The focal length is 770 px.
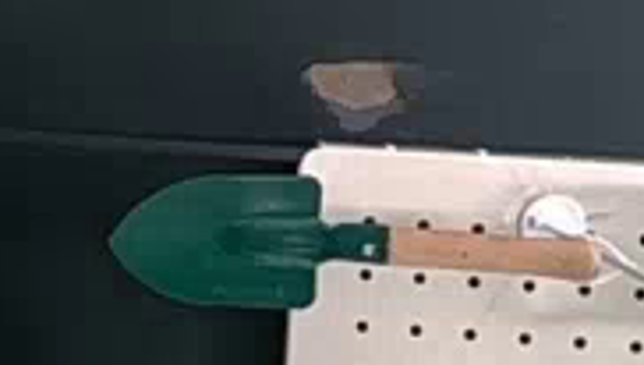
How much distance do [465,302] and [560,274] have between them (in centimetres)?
9.2

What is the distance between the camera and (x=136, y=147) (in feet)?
1.521

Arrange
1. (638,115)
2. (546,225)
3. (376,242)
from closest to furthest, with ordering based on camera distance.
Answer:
1. (376,242)
2. (546,225)
3. (638,115)

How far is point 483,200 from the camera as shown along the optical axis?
44.2cm

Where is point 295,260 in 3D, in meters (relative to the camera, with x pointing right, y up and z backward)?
(-0.013, -0.035, -0.354)

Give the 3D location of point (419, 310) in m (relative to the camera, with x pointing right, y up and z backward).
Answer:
(0.050, -0.069, -0.447)

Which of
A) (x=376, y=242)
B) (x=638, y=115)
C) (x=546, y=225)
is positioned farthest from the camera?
(x=638, y=115)

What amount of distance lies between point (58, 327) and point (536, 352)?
11.09 inches

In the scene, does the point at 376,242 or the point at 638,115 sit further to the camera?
the point at 638,115

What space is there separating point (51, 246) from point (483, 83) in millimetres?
283

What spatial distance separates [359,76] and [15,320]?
10.54 inches

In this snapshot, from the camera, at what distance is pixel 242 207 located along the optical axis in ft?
1.129

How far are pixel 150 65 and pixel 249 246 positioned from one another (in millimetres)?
169

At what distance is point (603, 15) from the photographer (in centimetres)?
47.9

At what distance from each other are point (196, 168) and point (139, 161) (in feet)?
0.119

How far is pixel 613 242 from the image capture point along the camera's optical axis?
0.453m

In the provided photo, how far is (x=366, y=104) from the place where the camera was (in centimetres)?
47.4

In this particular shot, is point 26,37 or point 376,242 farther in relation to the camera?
point 26,37

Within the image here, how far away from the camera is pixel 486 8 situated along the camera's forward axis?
1.553 feet

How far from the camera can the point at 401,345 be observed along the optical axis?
44.8 centimetres

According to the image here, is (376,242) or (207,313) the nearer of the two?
(376,242)

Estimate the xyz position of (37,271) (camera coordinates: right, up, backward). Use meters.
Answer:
(-0.183, -0.058, -0.474)

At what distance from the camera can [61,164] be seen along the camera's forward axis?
46.7 centimetres
